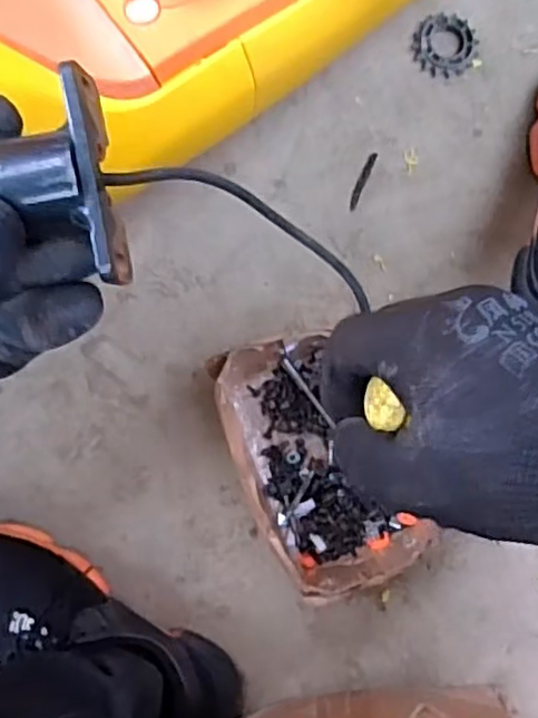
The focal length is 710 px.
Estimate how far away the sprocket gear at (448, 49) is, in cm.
70.8
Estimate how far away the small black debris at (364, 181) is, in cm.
69.4
